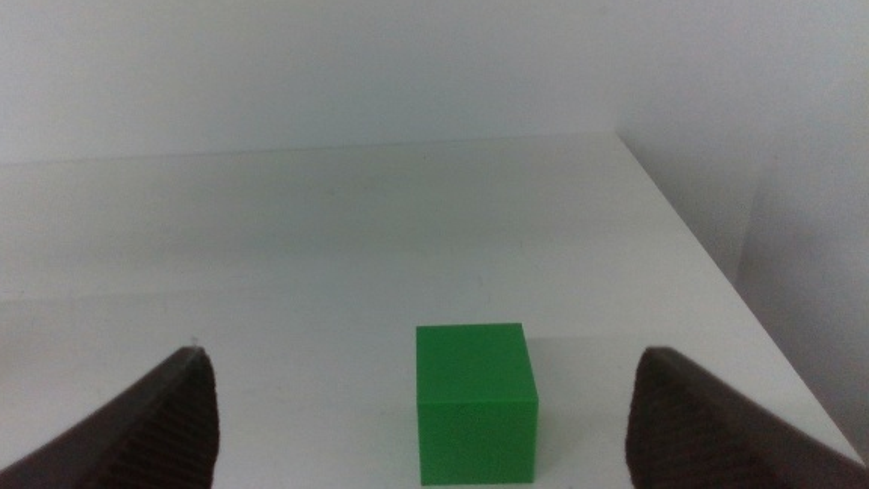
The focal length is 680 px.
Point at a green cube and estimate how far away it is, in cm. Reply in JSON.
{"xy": [474, 375], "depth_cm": 29.9}
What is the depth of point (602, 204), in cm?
54.1
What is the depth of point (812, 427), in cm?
33.6
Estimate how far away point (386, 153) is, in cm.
63.4
